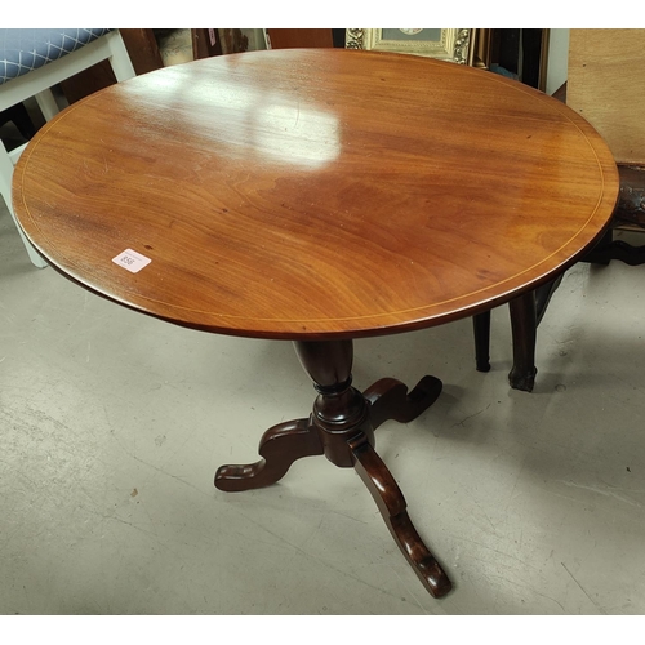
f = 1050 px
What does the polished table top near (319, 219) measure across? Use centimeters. 84 centimeters
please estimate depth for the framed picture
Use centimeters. 241 centimeters
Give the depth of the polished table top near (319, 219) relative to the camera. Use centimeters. 145 centimeters
